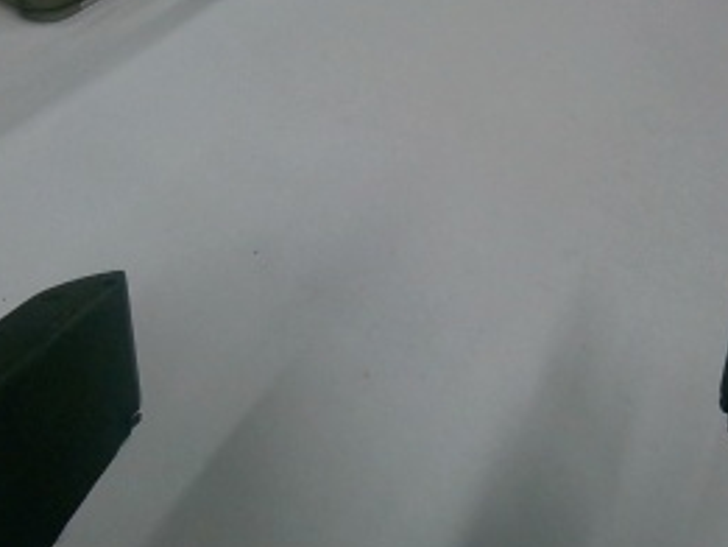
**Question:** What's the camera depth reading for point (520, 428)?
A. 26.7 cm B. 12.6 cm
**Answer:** B

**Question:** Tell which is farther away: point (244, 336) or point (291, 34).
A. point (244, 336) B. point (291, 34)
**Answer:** B

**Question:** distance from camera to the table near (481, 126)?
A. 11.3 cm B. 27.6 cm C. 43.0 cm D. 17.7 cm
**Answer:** D

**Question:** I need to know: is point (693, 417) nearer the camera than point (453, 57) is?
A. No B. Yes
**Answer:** B

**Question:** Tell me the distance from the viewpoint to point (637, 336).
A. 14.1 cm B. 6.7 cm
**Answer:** A

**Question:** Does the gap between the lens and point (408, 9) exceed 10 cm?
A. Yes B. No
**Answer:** A

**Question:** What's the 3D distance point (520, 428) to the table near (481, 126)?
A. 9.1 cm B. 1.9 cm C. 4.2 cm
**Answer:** A

